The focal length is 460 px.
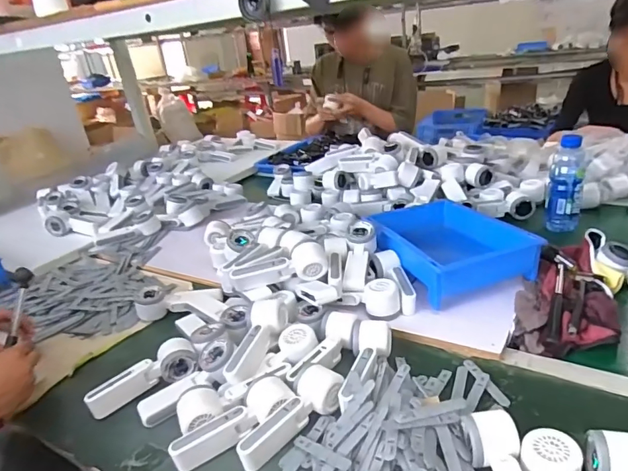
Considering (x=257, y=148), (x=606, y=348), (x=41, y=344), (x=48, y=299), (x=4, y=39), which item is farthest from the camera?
(x=257, y=148)

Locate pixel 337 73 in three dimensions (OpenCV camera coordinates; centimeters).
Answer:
(10.7, -69.9, 207.4)

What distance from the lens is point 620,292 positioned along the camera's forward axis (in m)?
0.816

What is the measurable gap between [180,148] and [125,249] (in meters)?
0.864

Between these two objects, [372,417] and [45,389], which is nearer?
[372,417]

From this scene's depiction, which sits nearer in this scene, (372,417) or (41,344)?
(372,417)

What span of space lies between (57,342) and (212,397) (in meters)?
0.434

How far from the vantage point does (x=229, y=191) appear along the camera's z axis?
4.843ft

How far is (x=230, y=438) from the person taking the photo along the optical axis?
585 millimetres

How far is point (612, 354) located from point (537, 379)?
5.91 inches

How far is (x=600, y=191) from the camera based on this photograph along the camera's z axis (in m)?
1.074

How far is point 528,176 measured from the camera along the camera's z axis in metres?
1.226

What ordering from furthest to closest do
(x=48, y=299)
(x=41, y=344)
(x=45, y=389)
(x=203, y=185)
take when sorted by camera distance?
(x=203, y=185), (x=48, y=299), (x=41, y=344), (x=45, y=389)

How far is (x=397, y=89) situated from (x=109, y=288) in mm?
1455

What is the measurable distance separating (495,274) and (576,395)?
0.270 meters

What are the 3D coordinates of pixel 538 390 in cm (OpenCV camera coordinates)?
(30.2, 20.9, 59.6)

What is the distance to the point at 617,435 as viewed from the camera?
1.505ft

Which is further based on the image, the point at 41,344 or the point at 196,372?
the point at 41,344

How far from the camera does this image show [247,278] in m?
0.820

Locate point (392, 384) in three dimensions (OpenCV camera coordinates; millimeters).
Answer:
(106, 201, 605)

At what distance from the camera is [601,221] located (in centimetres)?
110.1

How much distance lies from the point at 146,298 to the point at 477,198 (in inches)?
32.46

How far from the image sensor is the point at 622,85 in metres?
1.613
